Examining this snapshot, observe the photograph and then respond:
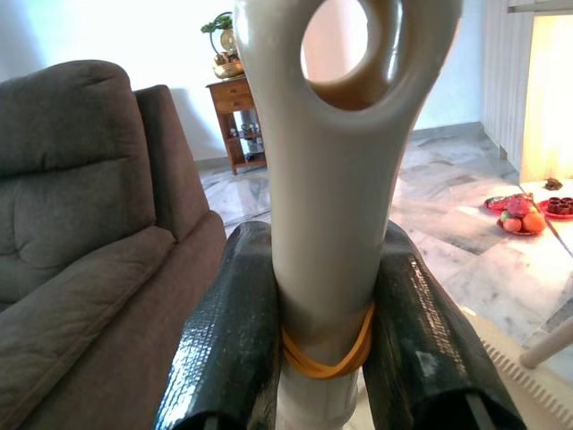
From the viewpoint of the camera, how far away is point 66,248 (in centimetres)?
82.5

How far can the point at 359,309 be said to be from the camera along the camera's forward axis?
67mm

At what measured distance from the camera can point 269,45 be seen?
0.076 metres

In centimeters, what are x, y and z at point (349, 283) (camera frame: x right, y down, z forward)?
(1.0, 1.2, 6.3)

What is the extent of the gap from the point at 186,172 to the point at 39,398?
0.588m

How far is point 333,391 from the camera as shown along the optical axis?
0.081m

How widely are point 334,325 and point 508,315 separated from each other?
4.110 feet

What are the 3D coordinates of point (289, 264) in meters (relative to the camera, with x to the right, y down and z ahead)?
(0.000, 0.009, 0.064)

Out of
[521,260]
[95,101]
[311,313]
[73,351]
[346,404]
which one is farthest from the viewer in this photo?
[521,260]

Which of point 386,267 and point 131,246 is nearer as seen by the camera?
point 386,267

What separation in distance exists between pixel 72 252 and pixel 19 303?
14.3cm

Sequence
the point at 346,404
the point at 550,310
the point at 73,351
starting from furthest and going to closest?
the point at 550,310
the point at 73,351
the point at 346,404

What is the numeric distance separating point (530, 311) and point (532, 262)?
26.6 cm

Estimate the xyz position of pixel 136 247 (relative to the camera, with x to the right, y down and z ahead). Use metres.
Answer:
(-0.338, 0.075, 0.811)

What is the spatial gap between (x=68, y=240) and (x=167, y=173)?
10.58 inches

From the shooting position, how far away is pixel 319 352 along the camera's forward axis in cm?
7.0

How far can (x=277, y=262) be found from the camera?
2.59 inches

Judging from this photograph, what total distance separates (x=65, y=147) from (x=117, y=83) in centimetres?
18.4

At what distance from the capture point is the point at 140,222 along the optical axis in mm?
851

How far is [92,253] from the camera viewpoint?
80.1 cm

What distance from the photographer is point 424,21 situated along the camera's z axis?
0.077 m

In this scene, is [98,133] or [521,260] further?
[521,260]

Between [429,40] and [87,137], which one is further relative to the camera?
[87,137]
